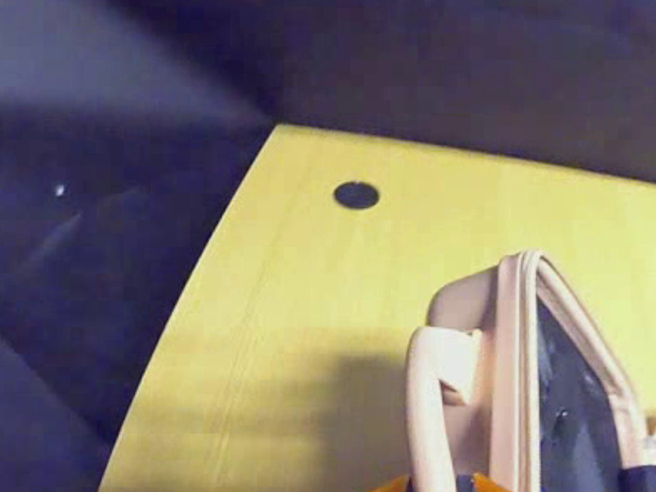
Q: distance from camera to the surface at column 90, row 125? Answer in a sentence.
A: I'd say 56.8 centimeters.
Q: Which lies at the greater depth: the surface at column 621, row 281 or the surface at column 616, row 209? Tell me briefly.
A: Probably the surface at column 616, row 209.
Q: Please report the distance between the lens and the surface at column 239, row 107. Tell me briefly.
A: Maybe 65.8 centimeters.
